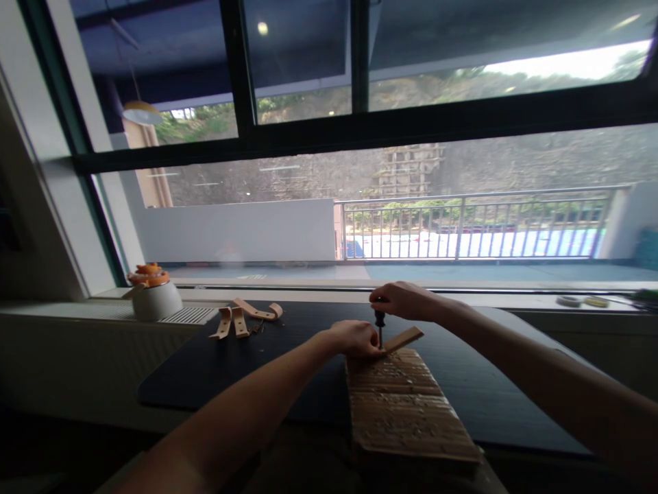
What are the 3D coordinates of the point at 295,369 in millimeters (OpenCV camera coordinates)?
(-42, 192, 253)

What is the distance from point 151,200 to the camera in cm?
325.7

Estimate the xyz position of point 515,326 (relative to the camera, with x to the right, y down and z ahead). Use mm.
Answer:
(409, 234, 537)

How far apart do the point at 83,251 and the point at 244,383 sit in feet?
3.30

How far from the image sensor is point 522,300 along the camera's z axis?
2.404 ft

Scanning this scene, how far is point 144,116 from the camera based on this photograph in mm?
1667

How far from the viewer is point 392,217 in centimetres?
320.4

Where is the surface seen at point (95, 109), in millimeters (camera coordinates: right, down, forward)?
(-911, -711, 712)

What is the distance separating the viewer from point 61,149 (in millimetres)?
621

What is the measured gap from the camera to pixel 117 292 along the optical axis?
31.89 inches

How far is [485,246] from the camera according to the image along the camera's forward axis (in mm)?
3344

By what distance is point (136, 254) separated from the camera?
909 mm

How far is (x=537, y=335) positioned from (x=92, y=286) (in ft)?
4.52

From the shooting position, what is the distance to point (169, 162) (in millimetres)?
678

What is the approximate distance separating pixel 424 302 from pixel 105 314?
3.062 ft
